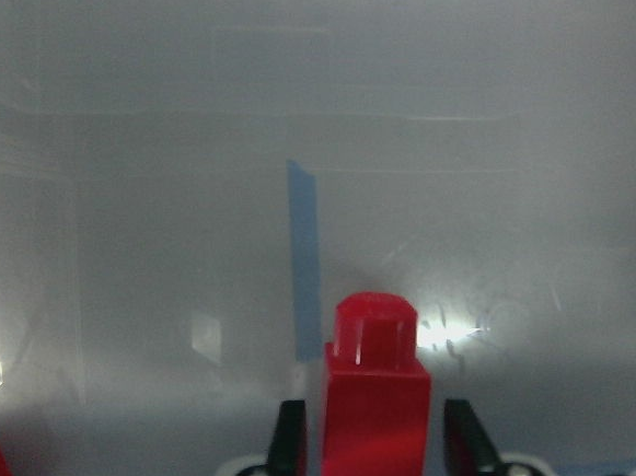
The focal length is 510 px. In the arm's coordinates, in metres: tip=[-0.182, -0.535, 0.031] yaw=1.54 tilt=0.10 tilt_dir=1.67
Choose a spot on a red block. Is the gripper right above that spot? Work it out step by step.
Red block: pixel (378, 383)
Where the gripper would land: (380, 424)
Gap right in the image ~ -0.001 m
Gap up in the image ~ 0.016 m
Image right, in the arm's axes = (cos(yaw), sin(yaw)) = (cos(1.54), sin(1.54)) = (0.031, 1.000)
Image up, in the arm's axes = (-sin(yaw), cos(yaw)) = (-1.000, 0.031)
Move = gap right * image right + gap up * image up = -0.001 * (0.031, 1.000) + 0.016 * (-1.000, 0.031) = (-0.016, -0.001) m
New position = tip + move = (-0.182, -0.535) + (-0.016, -0.001) = (-0.198, -0.536) m
Distance to move = sqrt((-0.016)**2 + (-0.001)**2) = 0.016 m
Lined up (within 0.02 m)? 0.016 < 0.02, so yes
